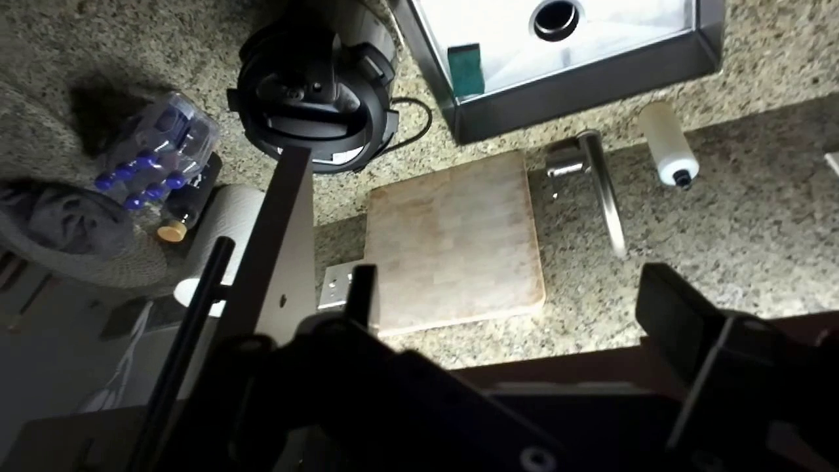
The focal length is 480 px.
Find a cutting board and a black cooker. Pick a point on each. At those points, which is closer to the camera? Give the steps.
Cutting board: at (452, 242), depth ≈ 99.8 cm
Black cooker: at (314, 98), depth ≈ 66.9 cm
Depths: 66.9 < 99.8
Closer: black cooker
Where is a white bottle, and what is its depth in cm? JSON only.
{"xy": [663, 137], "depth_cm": 91.1}
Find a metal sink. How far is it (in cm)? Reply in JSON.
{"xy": [590, 90], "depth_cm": 102.8}
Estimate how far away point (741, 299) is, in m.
0.772
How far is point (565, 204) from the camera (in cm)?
100.9
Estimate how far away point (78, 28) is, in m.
0.867
